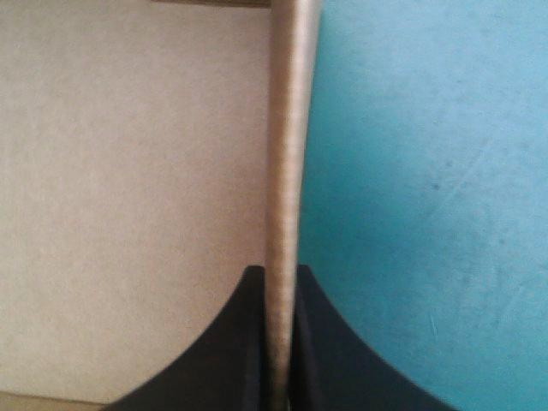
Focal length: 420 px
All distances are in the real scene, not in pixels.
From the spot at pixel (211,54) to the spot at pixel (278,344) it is 10.5 centimetres.
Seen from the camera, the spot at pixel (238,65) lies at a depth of 15.4 centimetres.
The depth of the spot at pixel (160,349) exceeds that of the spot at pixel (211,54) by 2.8 centimetres.
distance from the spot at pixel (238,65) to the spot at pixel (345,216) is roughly 7.1 centimetres
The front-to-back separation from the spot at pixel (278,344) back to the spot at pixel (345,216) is 7.4 centimetres.
